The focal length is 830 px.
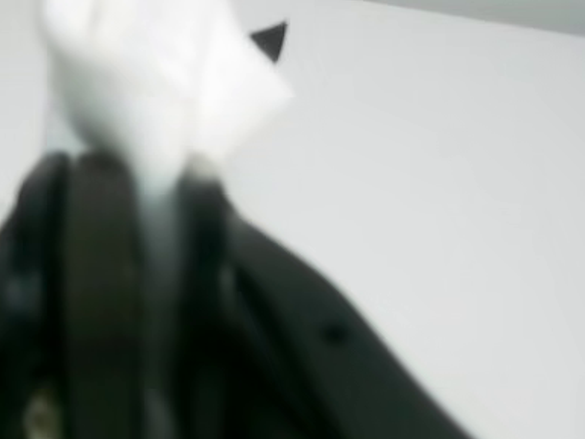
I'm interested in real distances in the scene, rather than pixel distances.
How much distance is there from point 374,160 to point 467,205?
5.2 centimetres

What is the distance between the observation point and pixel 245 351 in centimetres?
9.0

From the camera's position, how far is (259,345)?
3.40 inches

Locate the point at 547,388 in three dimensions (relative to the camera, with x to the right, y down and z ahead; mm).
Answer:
(104, 71, 370)

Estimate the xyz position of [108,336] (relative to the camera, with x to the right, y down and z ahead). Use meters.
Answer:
(-0.020, 0.013, 0.088)

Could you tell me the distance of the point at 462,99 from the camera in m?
0.501

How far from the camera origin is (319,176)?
1.437ft

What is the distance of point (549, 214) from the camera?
1.458 ft

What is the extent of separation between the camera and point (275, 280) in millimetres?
92

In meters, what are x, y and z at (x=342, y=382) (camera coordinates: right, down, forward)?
(0.004, 0.015, 0.077)

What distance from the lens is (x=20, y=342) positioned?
0.280 feet

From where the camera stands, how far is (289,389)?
79 mm

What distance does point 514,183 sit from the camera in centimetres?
45.7
